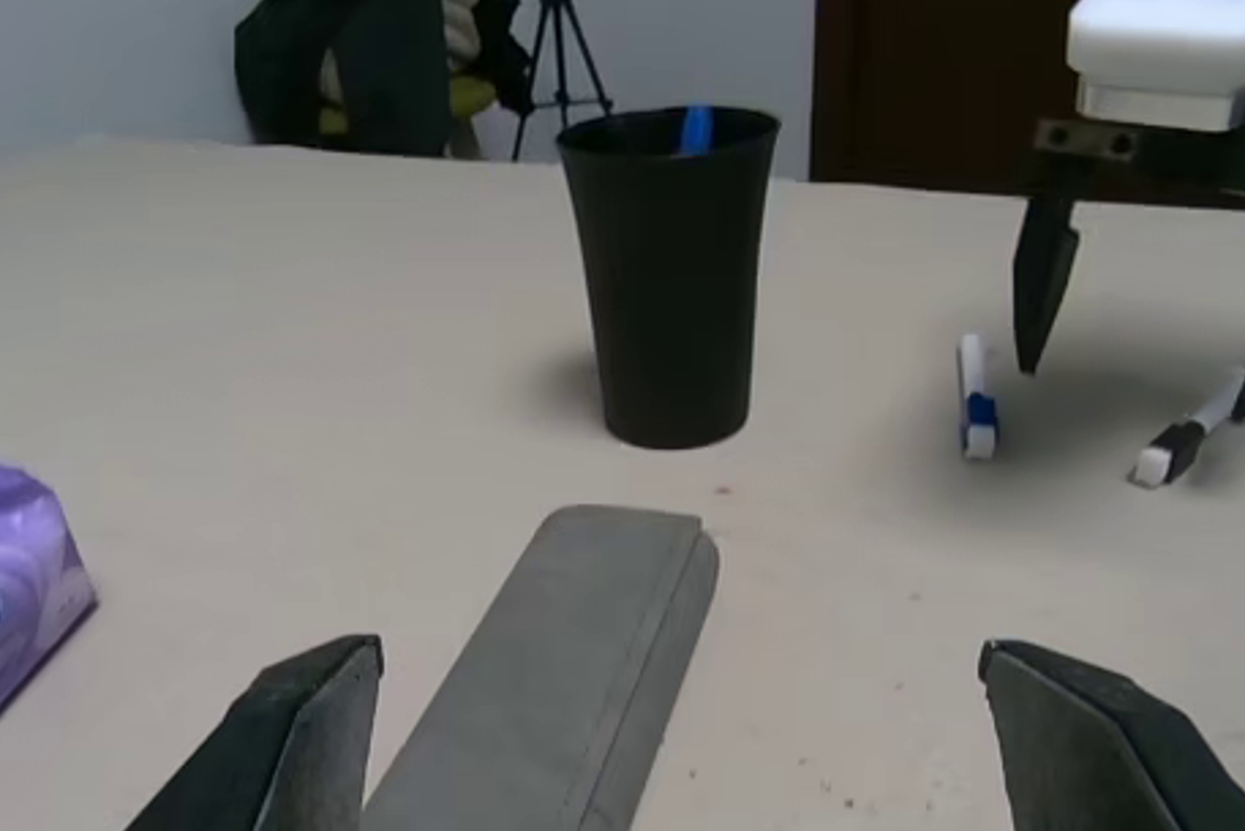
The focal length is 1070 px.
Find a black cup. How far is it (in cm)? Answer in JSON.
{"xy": [671, 222], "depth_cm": 36.1}
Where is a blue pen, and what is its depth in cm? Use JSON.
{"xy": [696, 118], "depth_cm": 40.7}
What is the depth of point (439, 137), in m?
1.61
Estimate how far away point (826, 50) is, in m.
2.01
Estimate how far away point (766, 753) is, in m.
0.27
